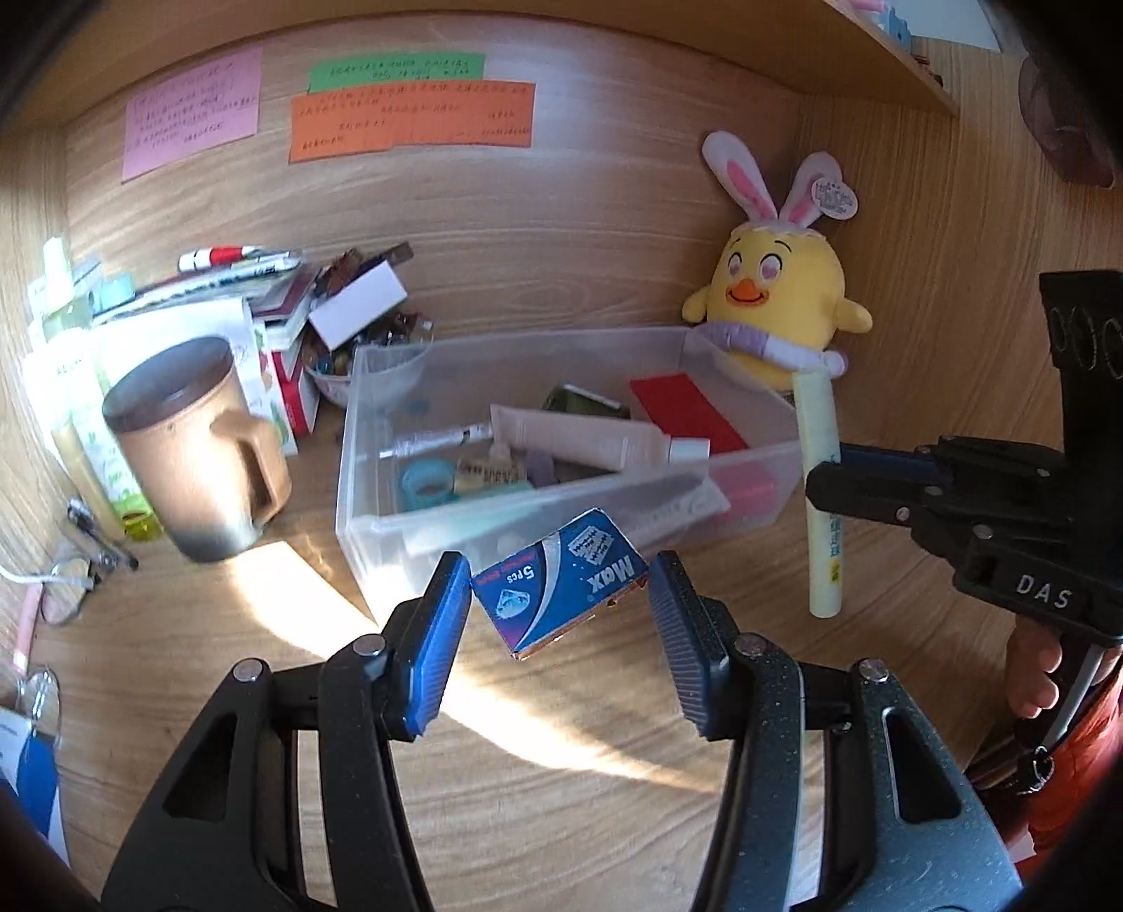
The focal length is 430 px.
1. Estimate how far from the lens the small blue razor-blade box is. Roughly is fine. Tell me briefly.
The small blue razor-blade box sits about 12 cm away.
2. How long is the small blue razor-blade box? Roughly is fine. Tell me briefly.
Maybe 5 cm.
